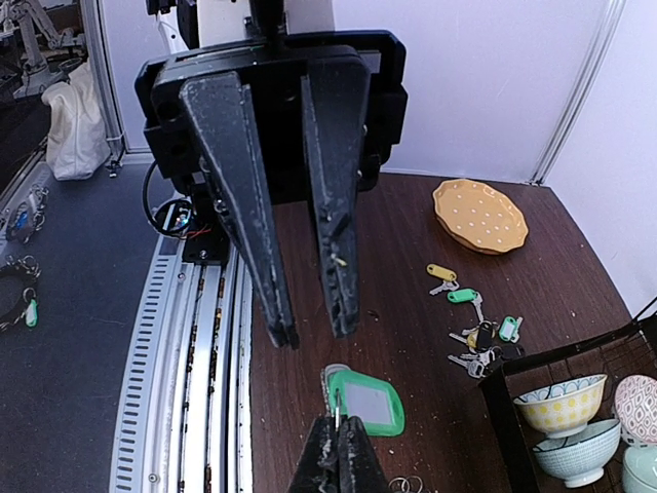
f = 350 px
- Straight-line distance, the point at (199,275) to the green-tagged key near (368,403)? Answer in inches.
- 16.4 in.
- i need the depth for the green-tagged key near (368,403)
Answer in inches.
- 4.2 in.
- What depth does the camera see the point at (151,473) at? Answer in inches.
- 11.1 in.
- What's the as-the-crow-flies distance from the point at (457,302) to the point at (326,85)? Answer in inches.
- 17.9 in.
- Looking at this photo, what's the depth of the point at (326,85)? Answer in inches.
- 3.7 in.
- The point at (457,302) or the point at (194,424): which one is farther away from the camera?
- The point at (457,302).
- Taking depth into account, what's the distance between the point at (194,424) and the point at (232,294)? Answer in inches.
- 7.2 in.
